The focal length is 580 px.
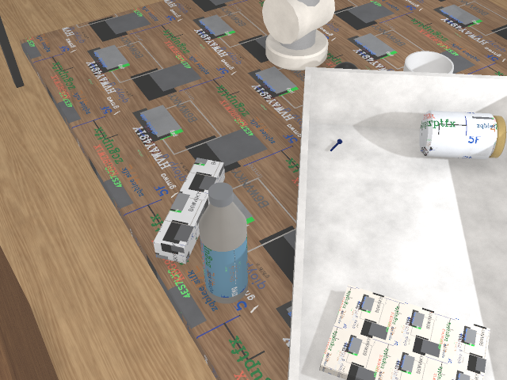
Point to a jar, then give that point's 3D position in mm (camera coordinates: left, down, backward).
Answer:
(462, 134), at (-348, -92, -968)

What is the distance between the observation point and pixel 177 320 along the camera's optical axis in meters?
1.84

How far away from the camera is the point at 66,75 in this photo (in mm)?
1218

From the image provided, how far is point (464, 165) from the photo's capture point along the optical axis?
101.0cm

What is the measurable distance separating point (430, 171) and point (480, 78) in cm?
17.9

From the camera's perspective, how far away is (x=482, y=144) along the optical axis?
96.9cm

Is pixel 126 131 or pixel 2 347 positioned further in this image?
pixel 126 131

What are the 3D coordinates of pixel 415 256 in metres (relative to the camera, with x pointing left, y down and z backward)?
(-0.243, 0.099, -0.871)

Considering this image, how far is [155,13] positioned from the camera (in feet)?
4.59

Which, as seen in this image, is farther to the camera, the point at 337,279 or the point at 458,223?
the point at 458,223

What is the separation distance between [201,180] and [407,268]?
0.35 metres

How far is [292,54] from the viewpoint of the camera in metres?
1.21

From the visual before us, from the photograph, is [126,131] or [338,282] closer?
[338,282]

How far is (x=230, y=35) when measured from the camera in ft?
4.36

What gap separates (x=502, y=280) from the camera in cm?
83.8

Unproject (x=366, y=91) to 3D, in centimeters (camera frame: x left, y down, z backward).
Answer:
(-20.1, -17.6, -103.3)

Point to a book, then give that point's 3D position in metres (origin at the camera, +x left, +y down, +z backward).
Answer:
[402,342], at (-0.193, 0.198, -0.754)

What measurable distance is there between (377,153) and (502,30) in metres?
0.55

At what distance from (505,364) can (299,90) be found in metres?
0.65
